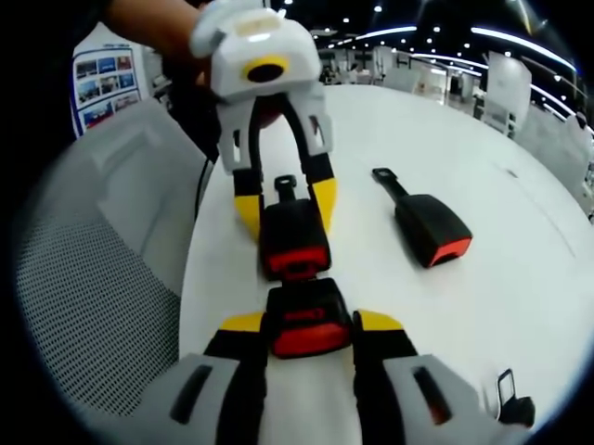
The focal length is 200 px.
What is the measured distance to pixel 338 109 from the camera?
1.791 feet

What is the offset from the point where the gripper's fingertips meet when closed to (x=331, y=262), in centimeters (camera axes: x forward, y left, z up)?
(3.2, -1.8, 3.2)

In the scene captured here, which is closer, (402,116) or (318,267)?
(318,267)

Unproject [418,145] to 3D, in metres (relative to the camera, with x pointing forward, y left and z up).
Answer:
(0.314, -0.224, 0.162)

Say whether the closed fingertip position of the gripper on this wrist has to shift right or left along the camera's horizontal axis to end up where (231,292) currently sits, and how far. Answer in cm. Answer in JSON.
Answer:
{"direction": "left", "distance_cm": 6.4}

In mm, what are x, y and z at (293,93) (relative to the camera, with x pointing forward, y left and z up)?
(131, 9, 108)

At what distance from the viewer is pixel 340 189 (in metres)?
0.227

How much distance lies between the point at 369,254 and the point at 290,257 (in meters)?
0.071

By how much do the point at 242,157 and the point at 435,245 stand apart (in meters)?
0.166

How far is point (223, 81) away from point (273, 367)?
0.629ft

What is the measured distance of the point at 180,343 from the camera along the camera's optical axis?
0.113 meters

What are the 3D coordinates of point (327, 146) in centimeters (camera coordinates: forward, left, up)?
(15.6, -1.9, 6.8)

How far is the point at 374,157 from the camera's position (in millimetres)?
282

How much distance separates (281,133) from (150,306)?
40.7 centimetres

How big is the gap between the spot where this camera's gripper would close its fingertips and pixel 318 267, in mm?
36

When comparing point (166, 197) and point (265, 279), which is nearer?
point (265, 279)

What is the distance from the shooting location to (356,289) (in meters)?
0.138

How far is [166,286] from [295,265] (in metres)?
0.146

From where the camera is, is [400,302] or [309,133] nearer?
[400,302]

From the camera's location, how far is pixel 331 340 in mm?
96

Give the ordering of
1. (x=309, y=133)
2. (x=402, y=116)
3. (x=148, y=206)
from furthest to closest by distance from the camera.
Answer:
(x=402, y=116), (x=148, y=206), (x=309, y=133)

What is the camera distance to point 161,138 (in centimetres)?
21.9

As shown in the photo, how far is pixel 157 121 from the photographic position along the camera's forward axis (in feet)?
0.701

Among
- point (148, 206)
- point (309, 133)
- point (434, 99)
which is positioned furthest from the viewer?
point (434, 99)

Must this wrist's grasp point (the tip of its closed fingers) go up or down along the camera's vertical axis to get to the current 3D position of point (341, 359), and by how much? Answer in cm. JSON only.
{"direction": "down", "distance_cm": 2.3}

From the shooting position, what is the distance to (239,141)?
0.466 feet

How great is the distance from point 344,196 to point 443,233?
11.8 cm
